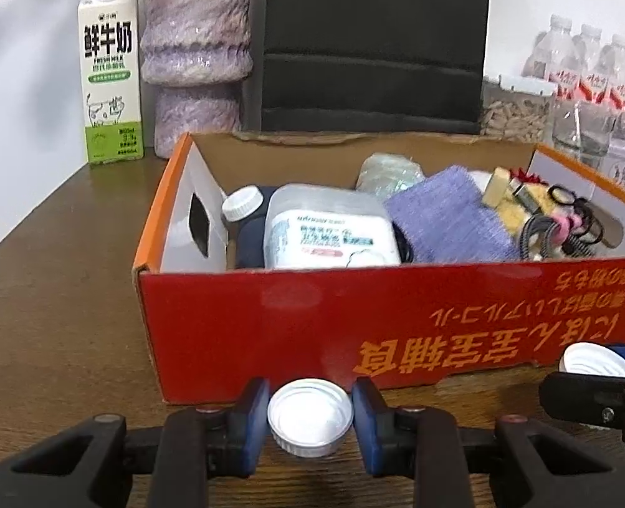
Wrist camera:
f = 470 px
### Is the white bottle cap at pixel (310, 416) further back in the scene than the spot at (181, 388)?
no

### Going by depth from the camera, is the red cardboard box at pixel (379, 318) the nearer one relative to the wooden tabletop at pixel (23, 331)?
yes

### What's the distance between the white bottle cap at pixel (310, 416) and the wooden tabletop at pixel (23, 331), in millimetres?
202 millimetres

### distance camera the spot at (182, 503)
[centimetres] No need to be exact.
6 centimetres

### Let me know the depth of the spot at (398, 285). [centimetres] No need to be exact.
18 centimetres

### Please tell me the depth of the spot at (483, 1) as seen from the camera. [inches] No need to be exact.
18 inches

